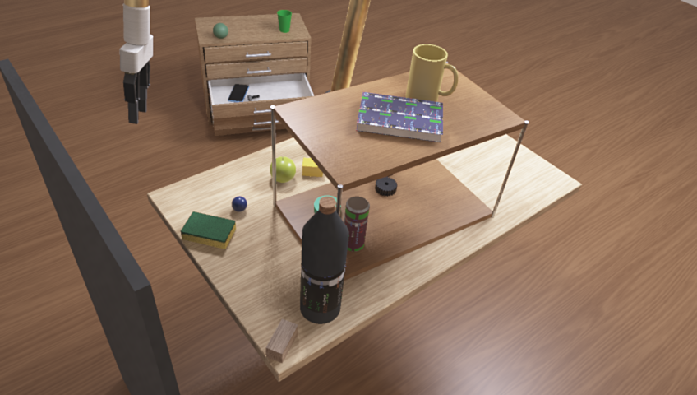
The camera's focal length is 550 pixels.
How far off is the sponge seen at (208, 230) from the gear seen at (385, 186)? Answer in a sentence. The straight-line distance between the gear seen at (385, 186) and the sponge seen at (208, 230) is 0.5 m.
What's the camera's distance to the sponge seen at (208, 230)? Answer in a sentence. The z-distance from the camera to the sponge seen at (208, 230) is 1.3 m.
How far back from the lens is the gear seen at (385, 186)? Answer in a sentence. Seen from the camera, the gear seen at (385, 186) lies at a depth of 1.4 m.
